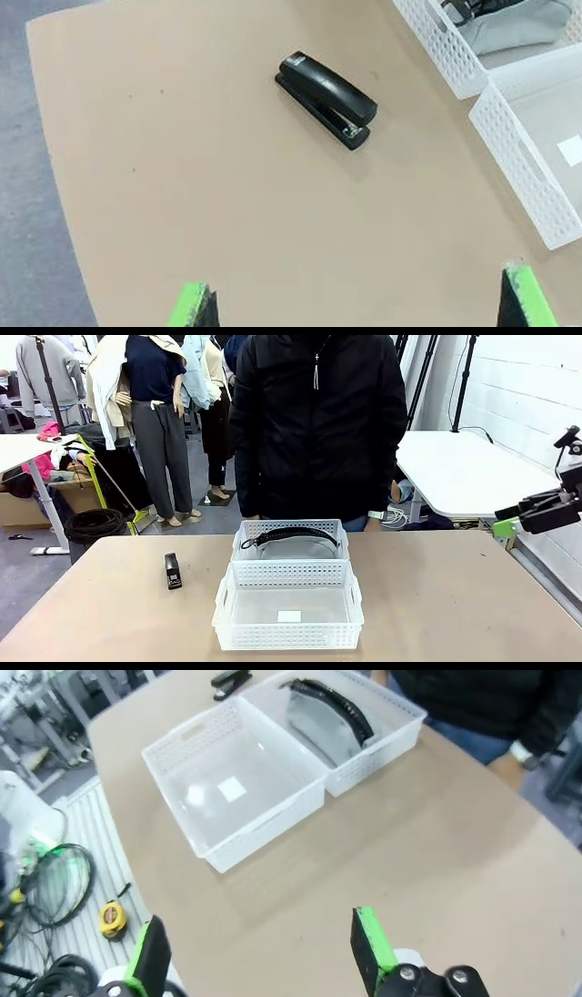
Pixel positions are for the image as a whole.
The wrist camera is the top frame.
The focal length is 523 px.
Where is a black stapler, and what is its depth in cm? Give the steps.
Position in the image: (327, 101)
Endpoints: (311, 114), (344, 78)
Size in pixels = √((344 - 311)² + (114 - 78)²) = 49 px
Physical size ≈ 5.4 cm
Depth = focal length × physical size / size in pixels = 523 × 5.4 / 49 = 57.6 cm
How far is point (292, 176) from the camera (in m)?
0.525
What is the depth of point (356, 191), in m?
0.537
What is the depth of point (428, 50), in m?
0.663
